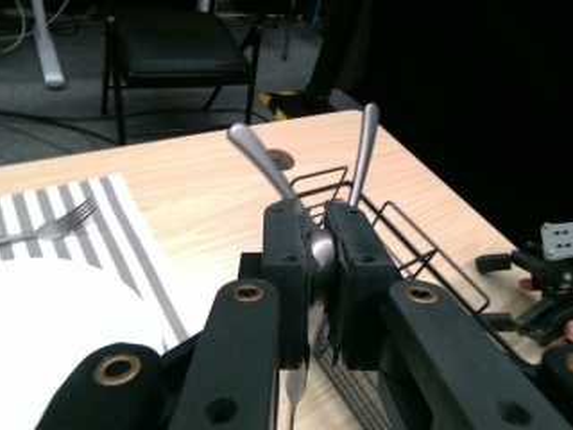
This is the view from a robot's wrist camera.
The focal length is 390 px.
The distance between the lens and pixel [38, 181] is 437 millimeters.
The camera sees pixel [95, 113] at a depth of 1536 millimeters.
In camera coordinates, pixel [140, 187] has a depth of 469 millimeters.
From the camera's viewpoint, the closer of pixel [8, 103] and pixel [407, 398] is pixel [407, 398].
